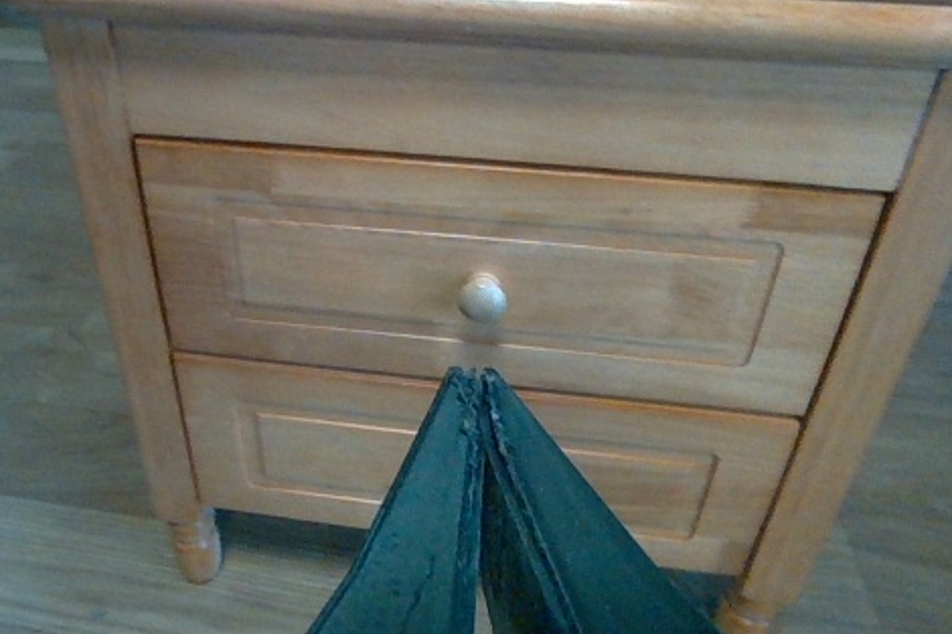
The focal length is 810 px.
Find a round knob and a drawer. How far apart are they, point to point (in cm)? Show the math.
Round knob: at (481, 298), depth ≈ 41.5 cm
Drawer: at (689, 292), depth ≈ 41.7 cm
Gap in the image plane ≈ 10.8 cm
Depth gap = 41.7 − 41.5 = 0.2 cm
Distance = √(gap in the image plane² + depth gap²) = √(10.8² + 0.2²) = 10.8 cm
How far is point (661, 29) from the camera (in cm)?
33.4
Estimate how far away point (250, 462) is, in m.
0.543
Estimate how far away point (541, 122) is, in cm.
37.7
